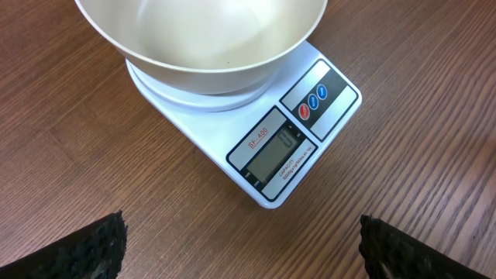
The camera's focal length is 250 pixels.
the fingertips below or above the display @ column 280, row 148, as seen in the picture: below
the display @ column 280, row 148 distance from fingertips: 134 mm
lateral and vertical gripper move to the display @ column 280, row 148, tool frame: 29 mm right / 32 mm down
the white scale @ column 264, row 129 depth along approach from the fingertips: 134 mm
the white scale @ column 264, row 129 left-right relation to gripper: right
